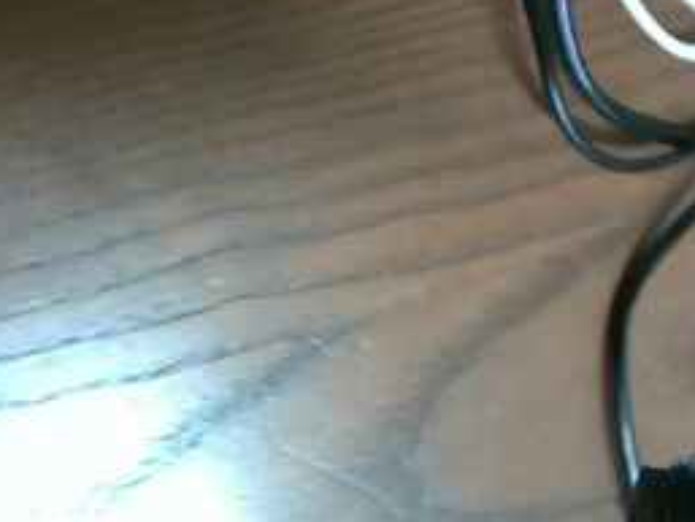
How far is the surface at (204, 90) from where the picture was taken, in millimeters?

177 mm.

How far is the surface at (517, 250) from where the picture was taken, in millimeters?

212 mm.

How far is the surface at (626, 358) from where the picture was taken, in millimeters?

228 mm.

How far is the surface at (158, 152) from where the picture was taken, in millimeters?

176 mm.

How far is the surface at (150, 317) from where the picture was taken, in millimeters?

183 mm.

